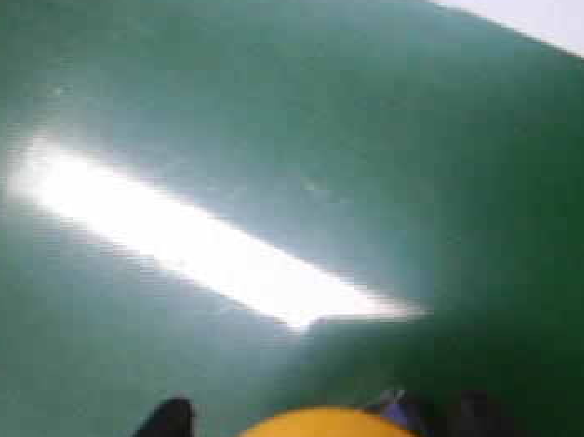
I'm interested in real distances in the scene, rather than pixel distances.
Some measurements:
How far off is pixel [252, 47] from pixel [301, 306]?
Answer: 61 mm
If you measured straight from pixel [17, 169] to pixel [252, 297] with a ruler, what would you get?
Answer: 63 mm
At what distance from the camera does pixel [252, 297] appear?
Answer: 182 mm
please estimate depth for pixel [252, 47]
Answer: 191 mm
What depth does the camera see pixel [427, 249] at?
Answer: 180 mm
